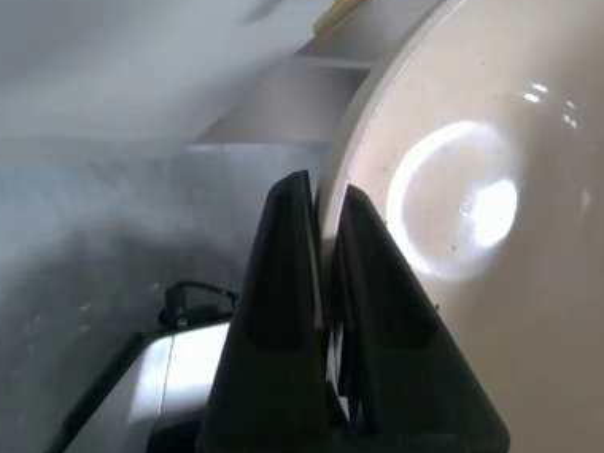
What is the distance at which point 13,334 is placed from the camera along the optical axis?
2.282ft

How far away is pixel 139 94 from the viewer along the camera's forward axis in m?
0.404

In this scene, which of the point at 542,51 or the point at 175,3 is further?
the point at 175,3

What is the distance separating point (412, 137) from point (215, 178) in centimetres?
71.5

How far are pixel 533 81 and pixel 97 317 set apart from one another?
0.725m

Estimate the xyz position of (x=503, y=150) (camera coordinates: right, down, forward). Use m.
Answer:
(0.060, -0.023, 0.158)

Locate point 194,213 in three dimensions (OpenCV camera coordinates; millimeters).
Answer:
(-171, -21, 820)

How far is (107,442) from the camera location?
530 mm

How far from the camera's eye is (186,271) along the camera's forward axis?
2.675 feet

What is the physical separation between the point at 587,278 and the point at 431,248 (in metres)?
0.050

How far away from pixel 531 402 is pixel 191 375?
18.72 inches

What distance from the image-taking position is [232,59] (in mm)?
374

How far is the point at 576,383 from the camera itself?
15.7cm

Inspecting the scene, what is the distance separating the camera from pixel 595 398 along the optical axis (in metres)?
0.154

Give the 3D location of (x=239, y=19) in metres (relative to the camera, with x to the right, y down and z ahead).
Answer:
(-0.039, -0.128, 0.316)

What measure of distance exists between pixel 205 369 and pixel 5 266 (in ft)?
1.078

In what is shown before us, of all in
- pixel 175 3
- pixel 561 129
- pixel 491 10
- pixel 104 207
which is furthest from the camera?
pixel 104 207

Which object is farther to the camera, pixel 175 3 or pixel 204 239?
pixel 204 239

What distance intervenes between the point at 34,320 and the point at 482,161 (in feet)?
2.336

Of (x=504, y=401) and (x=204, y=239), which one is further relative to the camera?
(x=204, y=239)

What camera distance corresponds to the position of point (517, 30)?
0.131 metres

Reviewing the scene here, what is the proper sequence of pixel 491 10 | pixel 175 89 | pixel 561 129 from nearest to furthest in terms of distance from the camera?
pixel 491 10, pixel 561 129, pixel 175 89

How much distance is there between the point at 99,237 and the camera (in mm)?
749
